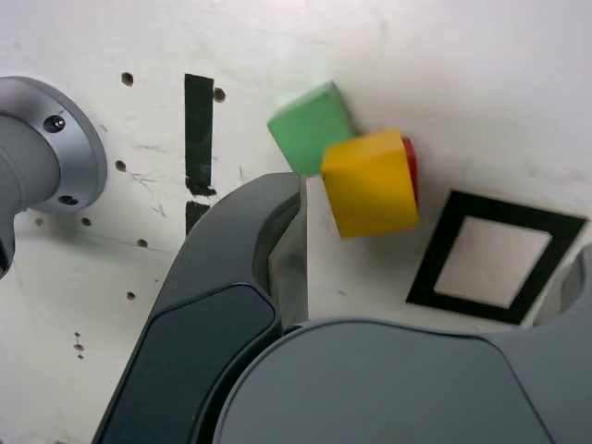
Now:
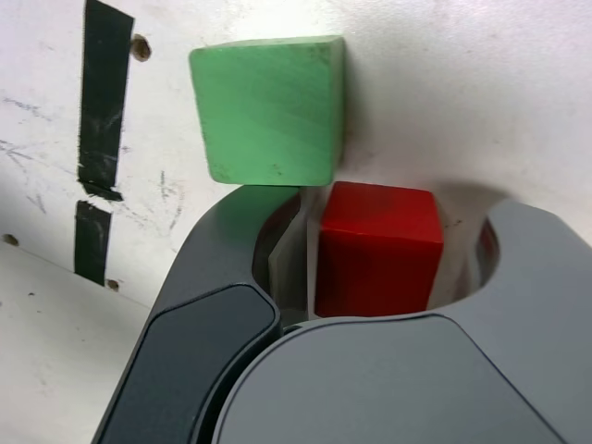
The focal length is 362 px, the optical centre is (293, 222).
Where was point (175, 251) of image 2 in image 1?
hidden
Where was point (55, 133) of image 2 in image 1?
[170, 160]
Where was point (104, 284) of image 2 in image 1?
hidden
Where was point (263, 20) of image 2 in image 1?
[288, 62]
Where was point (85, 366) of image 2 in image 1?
hidden
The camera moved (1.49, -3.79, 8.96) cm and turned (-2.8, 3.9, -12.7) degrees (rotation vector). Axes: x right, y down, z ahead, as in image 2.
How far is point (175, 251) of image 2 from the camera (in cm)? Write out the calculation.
In image 1: hidden, so can't triangulate
Depth by eye ≈ 18.4 cm
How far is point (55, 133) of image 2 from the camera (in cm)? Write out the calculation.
In image 1: (170, 160)
Lens distortion: small
Corrected for the turn = (170, 160) rotated by (2.8, -3.9, 12.7) degrees = (160, 111)
Disparity in x = 160 − 55 = 105 px
Pixels from centre = 160 − 293 = -133 px
Depth = (focal length × move right − pixels from centre × move ahead) ÷ disparity = (362 × 1.49 − (-133) × 8.96) ÷ 105 = (539.38 − (-1191.68)) ÷ 105 = 1731.06 ÷ 105 = 16.5 cm
